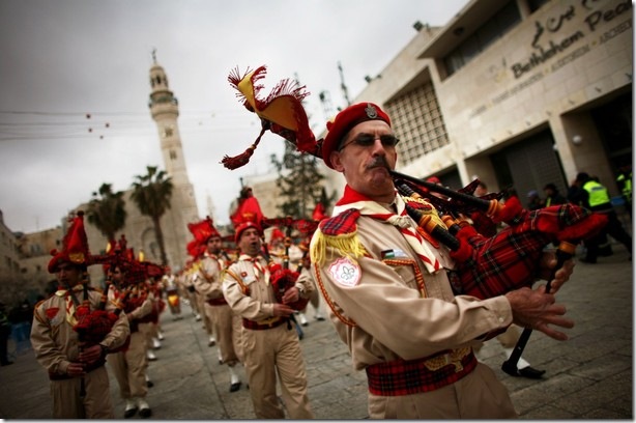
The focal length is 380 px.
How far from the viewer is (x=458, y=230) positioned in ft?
6.18

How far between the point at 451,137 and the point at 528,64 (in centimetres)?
441

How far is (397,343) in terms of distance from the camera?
4.71ft

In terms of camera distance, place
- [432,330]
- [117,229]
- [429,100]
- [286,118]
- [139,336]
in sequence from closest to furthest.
[432,330]
[286,118]
[139,336]
[429,100]
[117,229]

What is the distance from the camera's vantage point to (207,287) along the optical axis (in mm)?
6805

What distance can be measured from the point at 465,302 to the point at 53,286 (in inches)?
171

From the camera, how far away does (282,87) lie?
6.39 feet

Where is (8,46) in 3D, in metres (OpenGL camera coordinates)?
(-2.04, 1.09, -2.51)

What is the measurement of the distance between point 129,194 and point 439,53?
3291cm

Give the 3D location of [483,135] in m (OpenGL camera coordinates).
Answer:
(6.62, 3.05, -15.20)

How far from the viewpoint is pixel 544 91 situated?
1262cm

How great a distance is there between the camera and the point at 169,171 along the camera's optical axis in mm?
50000

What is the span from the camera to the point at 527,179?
15.0m

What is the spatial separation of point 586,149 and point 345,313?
1401 cm

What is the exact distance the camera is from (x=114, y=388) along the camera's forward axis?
6.77 meters

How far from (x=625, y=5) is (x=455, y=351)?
1258 cm

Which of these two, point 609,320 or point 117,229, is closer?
point 609,320

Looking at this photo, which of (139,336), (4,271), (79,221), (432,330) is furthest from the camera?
(139,336)

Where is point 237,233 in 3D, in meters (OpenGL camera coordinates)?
(-1.02, -0.28, -4.83)

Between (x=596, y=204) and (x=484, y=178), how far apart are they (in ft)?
28.7

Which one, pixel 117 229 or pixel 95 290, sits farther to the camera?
pixel 117 229

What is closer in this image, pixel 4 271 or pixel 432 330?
pixel 432 330

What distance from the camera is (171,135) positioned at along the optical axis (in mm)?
50250
